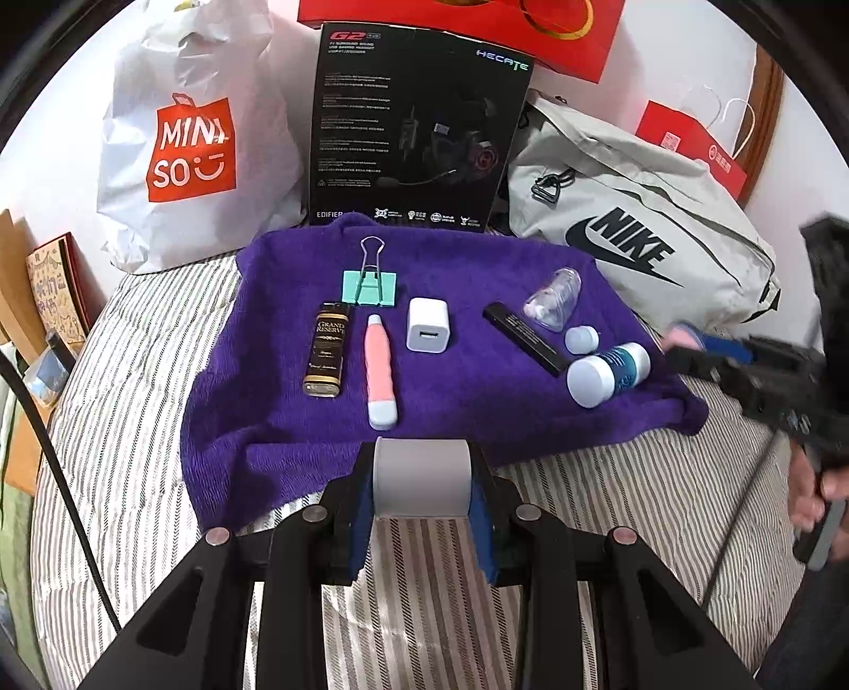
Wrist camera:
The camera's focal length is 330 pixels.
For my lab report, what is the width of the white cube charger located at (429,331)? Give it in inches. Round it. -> 1 in
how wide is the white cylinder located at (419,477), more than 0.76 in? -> yes
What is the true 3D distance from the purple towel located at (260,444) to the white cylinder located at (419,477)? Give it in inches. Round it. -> 3 in
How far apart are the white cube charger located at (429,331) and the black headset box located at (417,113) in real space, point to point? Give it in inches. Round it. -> 9 in
